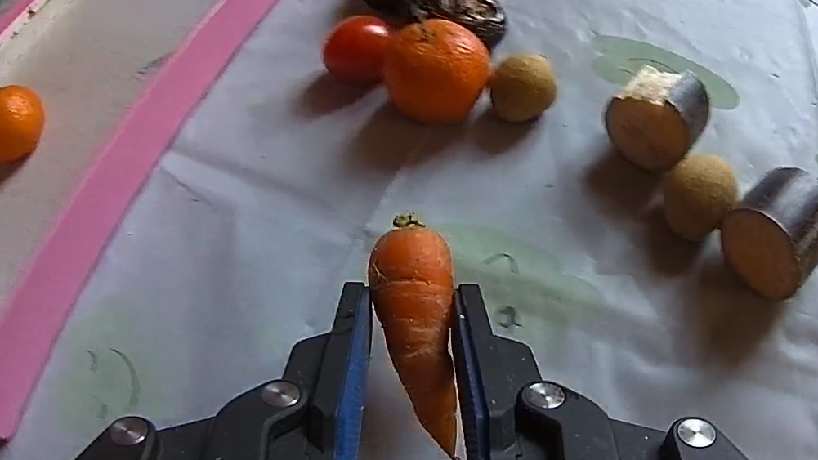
### Determine the physical width of the small orange @ (x=436, y=65). No need to be exact. Reply in plain English.
Roughly 37 millimetres.

### Do you know how wide the small tan round fruit @ (x=523, y=87) is? No need to be exact. Reply in plain English.
Roughly 24 millimetres.

### I need to know which of the carrot @ (x=409, y=272) and the tray is farther from the camera. Reply in plain English.
The tray.

### Range to the small tan round fruit @ (x=523, y=87)? No need to be exact. Reply in plain English.
I'd estimate 174 millimetres.

